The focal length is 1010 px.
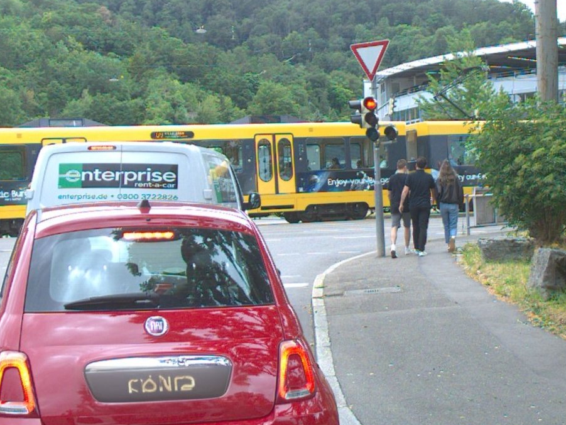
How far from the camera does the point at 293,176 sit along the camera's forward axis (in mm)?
35945

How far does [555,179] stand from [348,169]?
19.2 meters

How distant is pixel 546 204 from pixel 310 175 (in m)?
18.8

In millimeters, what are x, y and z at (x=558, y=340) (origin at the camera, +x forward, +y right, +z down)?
(9236, 2523, 1118)

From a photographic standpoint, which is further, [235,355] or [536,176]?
[536,176]

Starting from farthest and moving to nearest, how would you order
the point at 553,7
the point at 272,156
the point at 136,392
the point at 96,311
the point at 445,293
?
the point at 272,156 > the point at 553,7 > the point at 445,293 > the point at 96,311 > the point at 136,392

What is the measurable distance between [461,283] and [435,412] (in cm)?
694

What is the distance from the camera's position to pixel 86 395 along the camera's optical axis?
398 cm

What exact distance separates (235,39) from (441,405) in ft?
99.8

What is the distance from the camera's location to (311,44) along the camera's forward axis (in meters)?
40.9

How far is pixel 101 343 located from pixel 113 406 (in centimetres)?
26

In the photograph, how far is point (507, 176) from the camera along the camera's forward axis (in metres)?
18.2

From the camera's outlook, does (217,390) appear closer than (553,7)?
Yes

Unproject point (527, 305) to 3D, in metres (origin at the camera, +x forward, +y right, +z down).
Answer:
(11.12, 2.69, 0.97)

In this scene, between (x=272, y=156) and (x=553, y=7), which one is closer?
(x=553, y=7)

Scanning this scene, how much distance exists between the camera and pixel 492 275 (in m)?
14.2

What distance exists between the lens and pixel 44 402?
3.95 meters

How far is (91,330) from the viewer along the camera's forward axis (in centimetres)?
412

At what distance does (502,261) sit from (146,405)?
12.0 metres

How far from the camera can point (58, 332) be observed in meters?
4.14

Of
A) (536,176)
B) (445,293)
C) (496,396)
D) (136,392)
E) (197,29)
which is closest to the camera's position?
(136,392)

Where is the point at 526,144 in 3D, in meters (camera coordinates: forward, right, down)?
(18.13, 4.37, -1.16)

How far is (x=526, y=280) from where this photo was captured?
1297 cm
